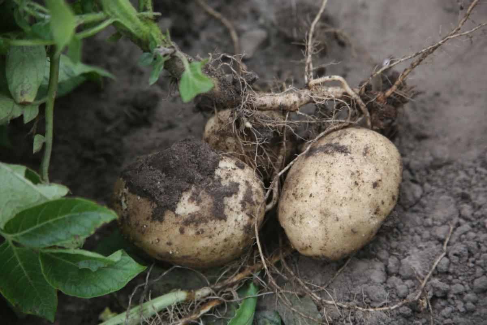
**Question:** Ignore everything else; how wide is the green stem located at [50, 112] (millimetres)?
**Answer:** 4 millimetres.

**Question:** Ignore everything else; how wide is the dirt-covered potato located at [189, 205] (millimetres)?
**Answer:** 73 millimetres.

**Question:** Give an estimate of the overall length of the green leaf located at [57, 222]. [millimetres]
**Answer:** 57 millimetres.

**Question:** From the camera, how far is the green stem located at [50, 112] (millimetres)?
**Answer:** 371 millimetres.

